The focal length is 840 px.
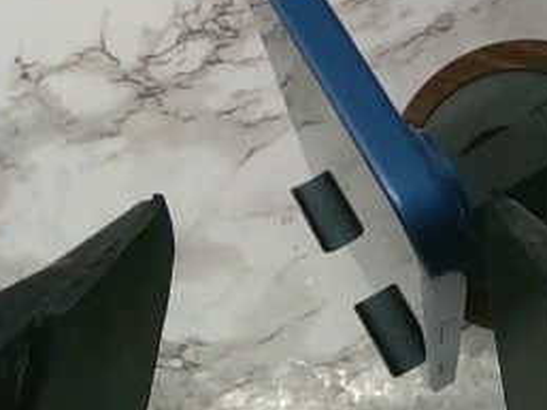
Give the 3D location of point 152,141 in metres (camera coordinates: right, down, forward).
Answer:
(-0.049, -0.027, 0.351)

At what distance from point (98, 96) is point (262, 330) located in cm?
13.0

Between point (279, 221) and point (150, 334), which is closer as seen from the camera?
point (150, 334)

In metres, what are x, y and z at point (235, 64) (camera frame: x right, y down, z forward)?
(-0.015, -0.056, 0.332)

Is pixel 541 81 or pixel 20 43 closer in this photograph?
pixel 541 81

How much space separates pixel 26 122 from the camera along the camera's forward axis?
1.289ft

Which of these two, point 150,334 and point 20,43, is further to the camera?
point 20,43

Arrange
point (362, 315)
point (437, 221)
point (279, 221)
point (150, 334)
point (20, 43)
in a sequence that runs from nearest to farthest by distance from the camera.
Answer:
point (437, 221)
point (150, 334)
point (362, 315)
point (279, 221)
point (20, 43)

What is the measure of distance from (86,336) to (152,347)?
1.30 inches

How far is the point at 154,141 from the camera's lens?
1.150 feet

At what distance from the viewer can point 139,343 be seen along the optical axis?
130mm

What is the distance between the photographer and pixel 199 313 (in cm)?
33.0

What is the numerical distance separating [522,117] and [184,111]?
0.476 feet

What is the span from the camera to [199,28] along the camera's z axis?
34.4 cm

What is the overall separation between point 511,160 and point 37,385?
17.8 cm

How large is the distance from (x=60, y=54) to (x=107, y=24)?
0.095ft

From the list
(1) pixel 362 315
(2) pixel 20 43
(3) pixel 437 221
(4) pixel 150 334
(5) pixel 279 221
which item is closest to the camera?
(3) pixel 437 221

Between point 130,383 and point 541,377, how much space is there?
58 millimetres

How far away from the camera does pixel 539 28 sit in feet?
0.874

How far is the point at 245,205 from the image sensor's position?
1.060 feet

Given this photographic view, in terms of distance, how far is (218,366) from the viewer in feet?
1.058

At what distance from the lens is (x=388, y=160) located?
0.372 ft

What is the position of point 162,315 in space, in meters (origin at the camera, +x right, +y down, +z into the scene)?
(-0.018, 0.018, 0.145)
